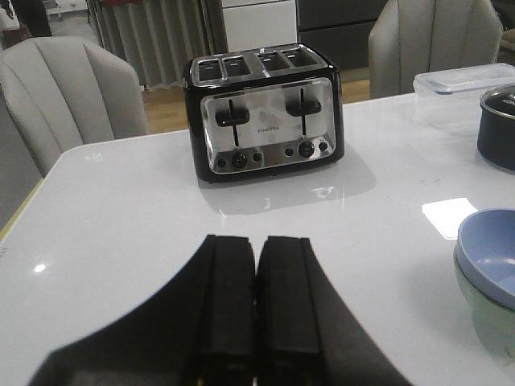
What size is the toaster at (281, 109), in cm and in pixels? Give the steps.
Physical size ≈ 24.8 cm
Opposite edges: (189, 122), (341, 101)
Apparent size = sqrt((341 - 189)^2 + (122 - 101)^2) = 153 px
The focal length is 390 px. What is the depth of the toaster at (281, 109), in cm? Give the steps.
Depth = focal length * physical size / apparent size = 390 * 24.8 / 153 = 63.2 cm
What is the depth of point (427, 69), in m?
1.685
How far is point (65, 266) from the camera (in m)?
0.544
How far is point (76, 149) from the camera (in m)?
0.910
